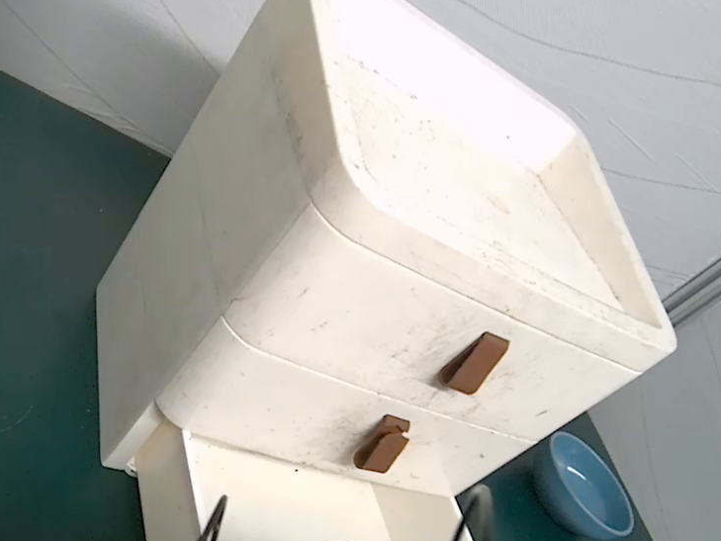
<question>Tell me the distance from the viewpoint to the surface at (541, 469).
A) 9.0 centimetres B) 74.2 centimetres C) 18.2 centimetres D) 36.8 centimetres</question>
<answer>B</answer>
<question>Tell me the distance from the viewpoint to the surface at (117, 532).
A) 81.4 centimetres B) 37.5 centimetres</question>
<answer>B</answer>
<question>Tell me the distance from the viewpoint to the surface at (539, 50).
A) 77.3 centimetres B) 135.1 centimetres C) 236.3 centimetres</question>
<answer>A</answer>
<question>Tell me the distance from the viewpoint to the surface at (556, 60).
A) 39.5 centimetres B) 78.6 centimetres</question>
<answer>B</answer>
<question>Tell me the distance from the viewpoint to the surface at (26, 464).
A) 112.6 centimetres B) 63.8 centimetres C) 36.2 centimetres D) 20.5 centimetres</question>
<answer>C</answer>
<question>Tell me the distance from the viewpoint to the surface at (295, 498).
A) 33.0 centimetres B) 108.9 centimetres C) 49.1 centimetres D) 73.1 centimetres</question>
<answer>C</answer>
